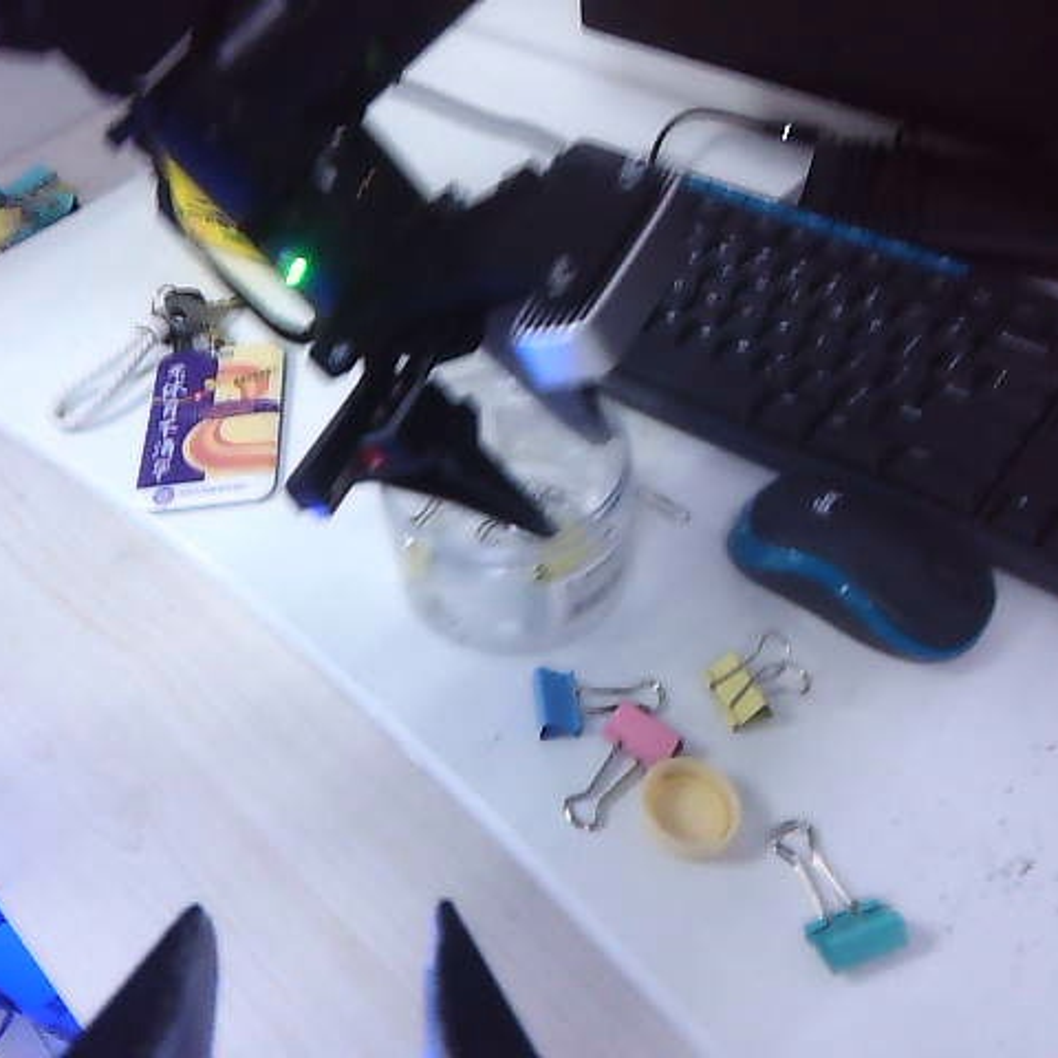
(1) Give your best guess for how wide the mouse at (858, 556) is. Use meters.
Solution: 0.054 m
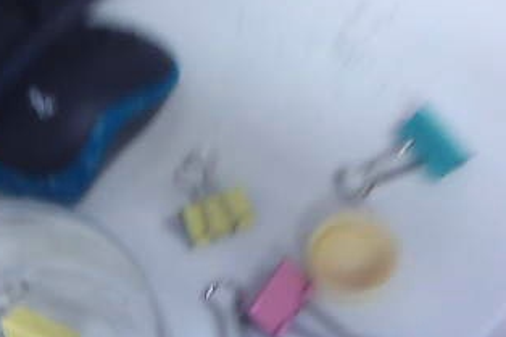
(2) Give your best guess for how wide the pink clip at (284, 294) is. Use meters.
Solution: 0.015 m
